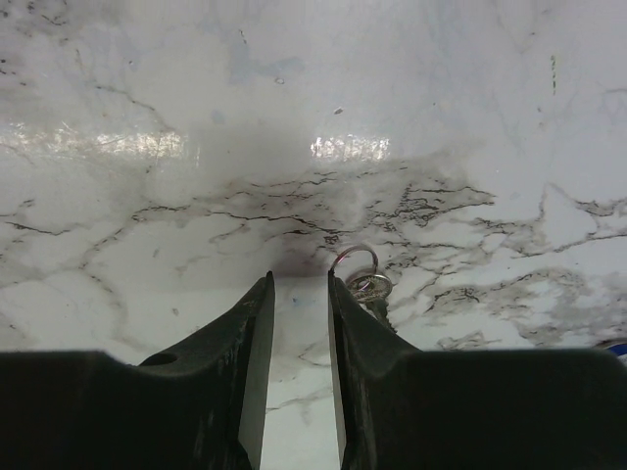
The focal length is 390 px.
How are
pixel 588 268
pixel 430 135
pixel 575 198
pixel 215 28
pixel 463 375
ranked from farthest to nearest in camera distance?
pixel 588 268
pixel 575 198
pixel 430 135
pixel 215 28
pixel 463 375

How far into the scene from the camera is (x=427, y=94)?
0.13 meters

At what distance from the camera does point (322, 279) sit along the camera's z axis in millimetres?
161

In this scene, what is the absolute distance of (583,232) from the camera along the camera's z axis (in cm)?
17.1

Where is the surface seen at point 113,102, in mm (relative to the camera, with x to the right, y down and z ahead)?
(-60, -40, 113)

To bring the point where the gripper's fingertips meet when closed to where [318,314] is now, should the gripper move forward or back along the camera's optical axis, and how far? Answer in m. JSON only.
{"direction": "forward", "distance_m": 0.022}

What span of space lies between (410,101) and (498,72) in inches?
1.21

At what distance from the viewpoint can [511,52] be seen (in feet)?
0.41

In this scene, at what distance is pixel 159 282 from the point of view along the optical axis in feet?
0.49

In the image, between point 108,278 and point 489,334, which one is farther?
point 489,334

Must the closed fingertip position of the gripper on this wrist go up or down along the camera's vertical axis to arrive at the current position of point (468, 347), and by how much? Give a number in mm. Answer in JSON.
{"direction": "down", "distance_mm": 38}

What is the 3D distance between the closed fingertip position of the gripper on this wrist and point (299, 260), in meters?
0.01

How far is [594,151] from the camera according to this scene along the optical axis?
149mm

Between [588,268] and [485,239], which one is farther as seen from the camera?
[588,268]

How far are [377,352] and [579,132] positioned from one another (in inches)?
4.97

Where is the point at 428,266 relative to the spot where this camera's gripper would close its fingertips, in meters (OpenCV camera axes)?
(0.055, -0.007, 0.018)

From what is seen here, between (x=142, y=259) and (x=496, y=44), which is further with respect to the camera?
(x=142, y=259)

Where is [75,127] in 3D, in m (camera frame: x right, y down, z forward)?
(-0.072, -0.033, 0.115)

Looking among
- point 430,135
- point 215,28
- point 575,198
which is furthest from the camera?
point 575,198

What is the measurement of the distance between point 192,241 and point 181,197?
18 mm

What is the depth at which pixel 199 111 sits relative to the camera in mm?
118

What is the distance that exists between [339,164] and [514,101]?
0.07 meters

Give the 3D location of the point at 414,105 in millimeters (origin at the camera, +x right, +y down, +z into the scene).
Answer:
(33, -44, 128)

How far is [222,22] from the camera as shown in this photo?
0.350 ft

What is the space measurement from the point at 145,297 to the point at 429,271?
119 millimetres

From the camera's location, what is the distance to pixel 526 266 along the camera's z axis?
17.7 cm

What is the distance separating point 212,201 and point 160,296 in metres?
0.05
